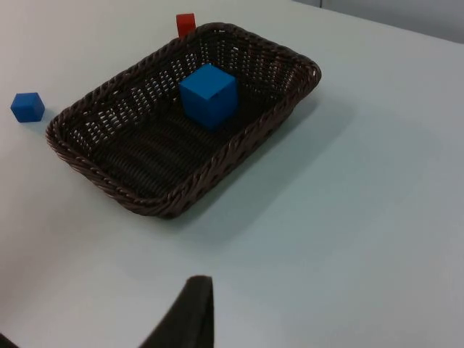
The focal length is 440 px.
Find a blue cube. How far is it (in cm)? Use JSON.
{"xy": [209, 95], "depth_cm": 50.5}
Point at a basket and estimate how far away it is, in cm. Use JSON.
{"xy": [239, 141], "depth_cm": 45.9}
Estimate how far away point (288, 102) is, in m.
0.494
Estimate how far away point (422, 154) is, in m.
0.518
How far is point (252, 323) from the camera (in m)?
0.394
